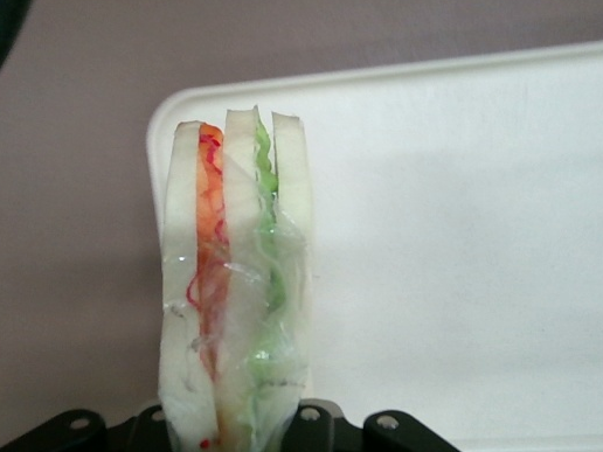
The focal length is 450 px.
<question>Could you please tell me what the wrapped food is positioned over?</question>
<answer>The wrapped sandwich is over the white tray, near its left edge.</answer>
<question>Please tell me the depth of the sandwich seen at [237, 298] as seen from the camera. Give it in centimetres. Tell me briefly.</question>
<answer>12.9 centimeters.</answer>
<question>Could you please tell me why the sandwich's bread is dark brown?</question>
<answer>Actually, the sandwich's bread is white, not dark brown.</answer>
<question>How far back from the lens is the point at [103, 20]? Give it in centimetres. Tell me briefly.</question>
<answer>Around 28.6 centimeters.</answer>
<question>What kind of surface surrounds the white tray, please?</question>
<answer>A plain greyish-brown surface</answer>
<question>How much distance separates the camera from the point at [364, 209]? Give it in centimetres. Tell me briefly.</question>
<answer>29.1 centimeters, roughly.</answer>
<question>I want to know how far the point at [364, 209] is from the sandwich seen at [237, 298]. Give it in centimetres. Tell me briefly.</question>
<answer>About 17.5 centimeters.</answer>
